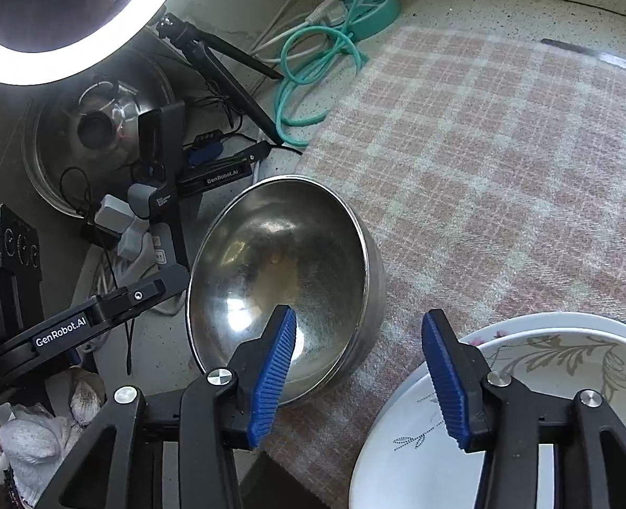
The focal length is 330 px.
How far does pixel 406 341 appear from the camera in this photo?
0.663 feet

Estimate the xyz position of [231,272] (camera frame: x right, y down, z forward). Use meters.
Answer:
(-0.061, 0.014, 0.240)

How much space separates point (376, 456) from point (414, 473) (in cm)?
3.3

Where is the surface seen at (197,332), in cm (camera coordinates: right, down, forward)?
(-8.3, 5.6, 21.9)

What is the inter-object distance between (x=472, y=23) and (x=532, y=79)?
0.500 feet

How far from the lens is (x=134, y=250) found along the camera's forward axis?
0.448 metres

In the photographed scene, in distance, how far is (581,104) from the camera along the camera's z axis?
16.2cm

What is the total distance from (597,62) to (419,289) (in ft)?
0.822

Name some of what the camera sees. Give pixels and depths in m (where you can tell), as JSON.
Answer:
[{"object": "teal cable", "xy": [313, 72]}, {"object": "pot lid", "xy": [90, 130], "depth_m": 0.414}]

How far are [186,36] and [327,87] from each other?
187 mm

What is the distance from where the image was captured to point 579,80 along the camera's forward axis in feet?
0.547

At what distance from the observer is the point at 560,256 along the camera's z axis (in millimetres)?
155

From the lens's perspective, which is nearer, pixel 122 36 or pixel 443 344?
pixel 443 344

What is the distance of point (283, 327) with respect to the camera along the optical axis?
0.109 meters

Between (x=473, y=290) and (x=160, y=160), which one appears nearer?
(x=473, y=290)

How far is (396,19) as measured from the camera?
0.346 meters

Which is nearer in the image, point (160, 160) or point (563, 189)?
point (563, 189)

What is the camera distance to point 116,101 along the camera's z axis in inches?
18.44
